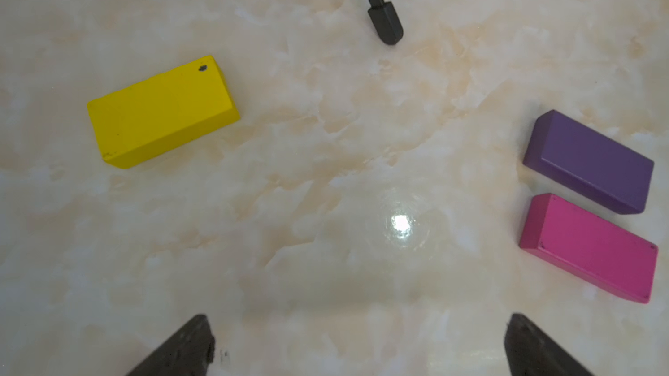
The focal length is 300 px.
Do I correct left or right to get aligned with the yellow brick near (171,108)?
Left
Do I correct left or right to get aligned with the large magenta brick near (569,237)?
Right
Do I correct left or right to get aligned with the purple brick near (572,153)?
Right
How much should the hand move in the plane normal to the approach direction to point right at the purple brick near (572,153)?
108 millimetres right and 23 millimetres up
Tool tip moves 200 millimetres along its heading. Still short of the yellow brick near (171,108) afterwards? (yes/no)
No
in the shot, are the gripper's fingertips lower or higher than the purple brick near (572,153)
Lower
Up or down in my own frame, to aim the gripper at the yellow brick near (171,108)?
Up
